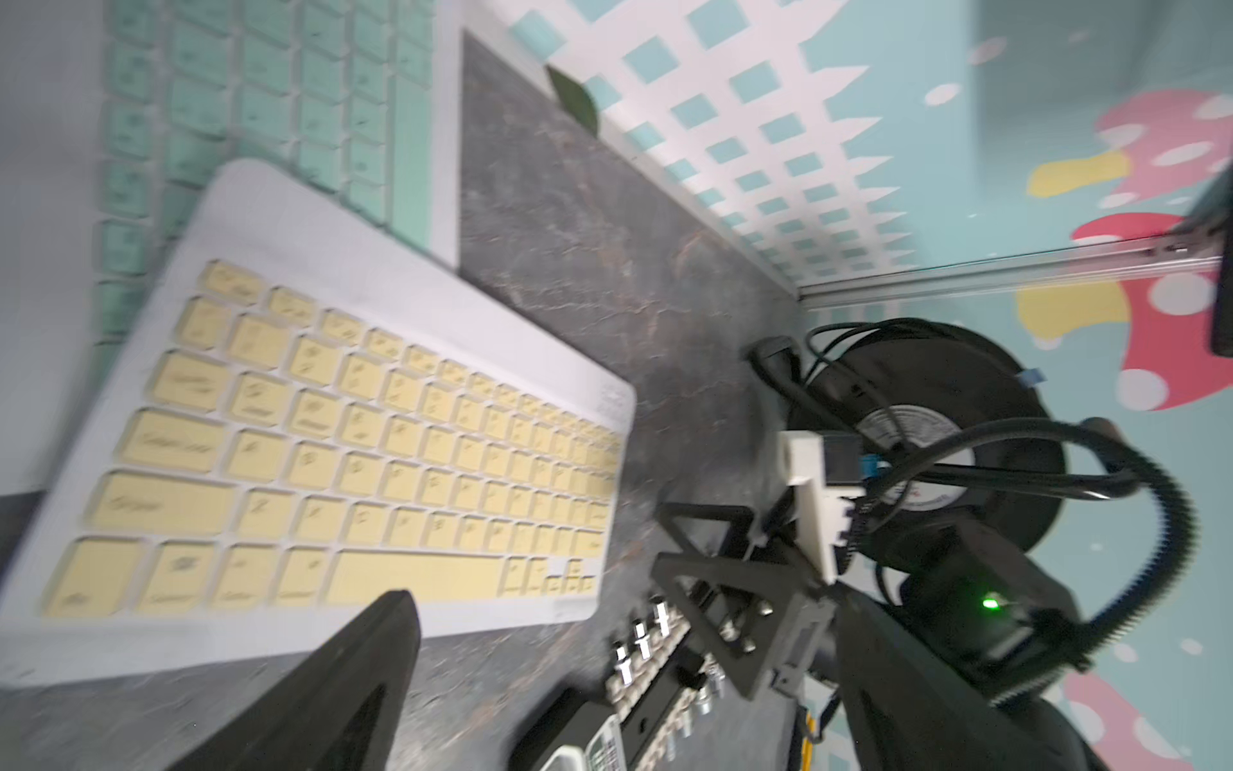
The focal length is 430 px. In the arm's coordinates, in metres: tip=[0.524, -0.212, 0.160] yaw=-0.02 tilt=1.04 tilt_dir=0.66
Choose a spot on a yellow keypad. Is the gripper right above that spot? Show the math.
Yellow keypad: at (289, 306)
Spot straight below the gripper: (354, 527)
Error right in the image ≈ -0.029 m
Error up in the image ≈ 0.081 m
Image right, in the arm's axes = (cos(yaw), sin(yaw)) = (cos(-0.02), sin(-0.02)) = (1.000, -0.020)
Image up, in the arm's axes = (-sin(yaw), cos(yaw)) = (0.020, 1.000)
Move = error right × image right + error up × image up = -0.029 × (1.000, -0.020) + 0.081 × (0.020, 1.000) = (-0.027, 0.082) m
New position = tip + move = (0.524, -0.212) + (-0.027, 0.082) = (0.497, -0.130) m
Length of the move = √((-0.027)² + 0.082²) = 0.086 m
Lined up (within 0.02 m)? 0.086 ≥ 0.02, so no
